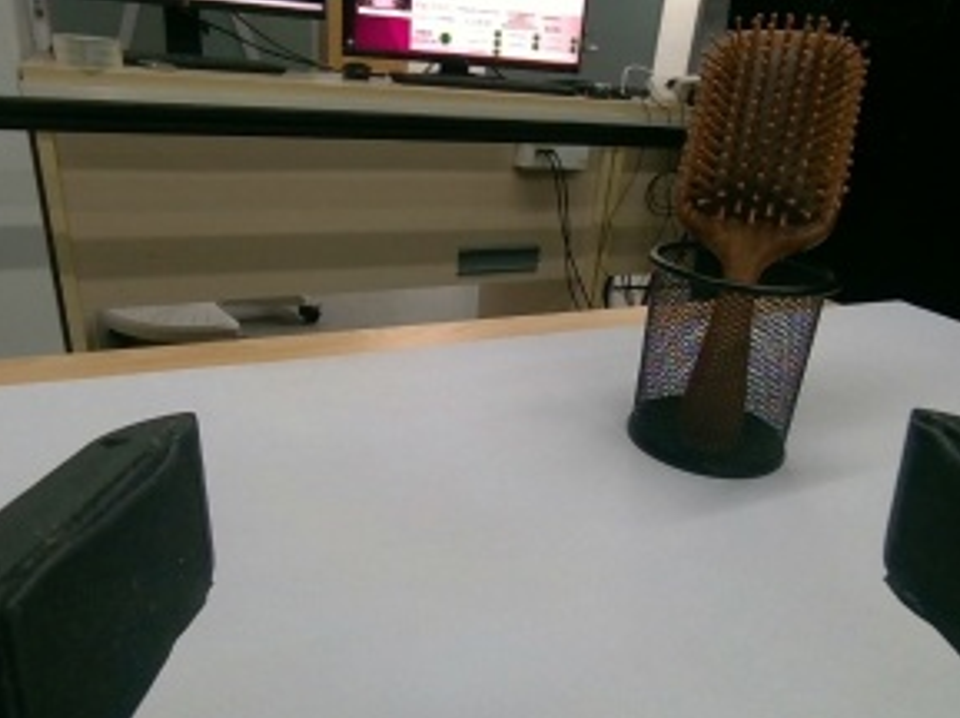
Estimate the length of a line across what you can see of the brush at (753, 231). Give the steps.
True span ≈ 6.9 cm
Endpoints: (679, 215), (816, 245)
Span in the image = √((816 − 679)² + (245 − 215)²) = 140 px
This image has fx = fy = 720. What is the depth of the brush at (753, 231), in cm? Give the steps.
Distance = focal length × true span / span in the image = 720 × 6.9 / 140 = 35.5 cm
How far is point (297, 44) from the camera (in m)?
1.982
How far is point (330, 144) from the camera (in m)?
1.406
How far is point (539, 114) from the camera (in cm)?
148.0
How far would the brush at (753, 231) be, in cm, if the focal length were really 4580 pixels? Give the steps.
Distance = focal length × true span / span in the image = 4580 × 6.9 / 140 = 225.7 cm
